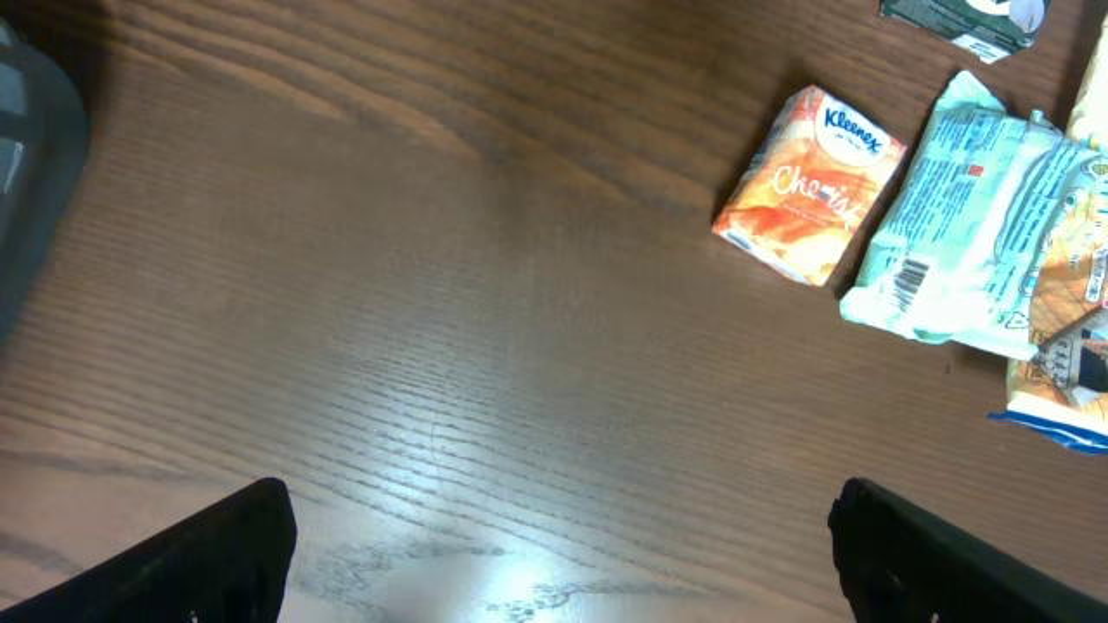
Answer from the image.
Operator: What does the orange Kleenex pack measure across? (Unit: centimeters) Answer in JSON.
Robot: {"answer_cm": 5}
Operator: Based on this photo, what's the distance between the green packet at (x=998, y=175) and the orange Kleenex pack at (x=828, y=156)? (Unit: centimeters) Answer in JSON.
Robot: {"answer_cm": 7}
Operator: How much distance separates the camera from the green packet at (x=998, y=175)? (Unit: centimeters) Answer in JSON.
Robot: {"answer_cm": 24}
